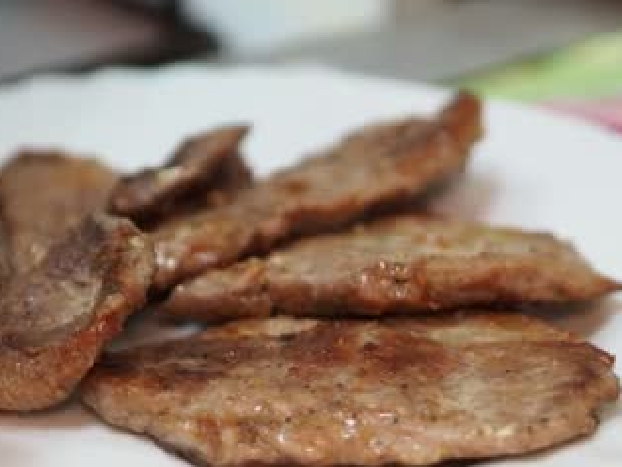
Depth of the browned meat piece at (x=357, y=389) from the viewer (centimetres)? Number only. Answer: 40.7
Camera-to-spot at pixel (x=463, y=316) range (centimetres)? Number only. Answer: 43.9
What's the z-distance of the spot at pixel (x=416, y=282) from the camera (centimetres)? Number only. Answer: 43.4
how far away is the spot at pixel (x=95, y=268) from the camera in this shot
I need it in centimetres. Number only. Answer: 43.3
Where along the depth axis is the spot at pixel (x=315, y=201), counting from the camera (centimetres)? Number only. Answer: 47.5
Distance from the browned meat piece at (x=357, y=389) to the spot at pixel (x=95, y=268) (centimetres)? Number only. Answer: 7.0
